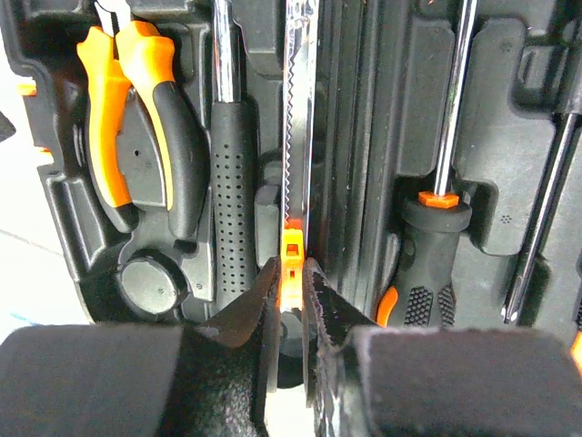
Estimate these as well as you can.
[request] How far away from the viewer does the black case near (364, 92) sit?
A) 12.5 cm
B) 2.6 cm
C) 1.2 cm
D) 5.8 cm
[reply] A) 12.5 cm
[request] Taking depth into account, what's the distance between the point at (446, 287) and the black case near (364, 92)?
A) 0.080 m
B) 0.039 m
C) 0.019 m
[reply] A) 0.080 m
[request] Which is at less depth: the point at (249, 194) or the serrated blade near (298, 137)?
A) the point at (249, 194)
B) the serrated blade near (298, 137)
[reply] B) the serrated blade near (298, 137)
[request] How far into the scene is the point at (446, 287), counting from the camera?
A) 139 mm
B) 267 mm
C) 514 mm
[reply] A) 139 mm
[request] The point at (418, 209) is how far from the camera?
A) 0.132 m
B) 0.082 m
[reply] A) 0.132 m
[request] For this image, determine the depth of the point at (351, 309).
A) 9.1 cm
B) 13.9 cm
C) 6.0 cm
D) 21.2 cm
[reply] A) 9.1 cm
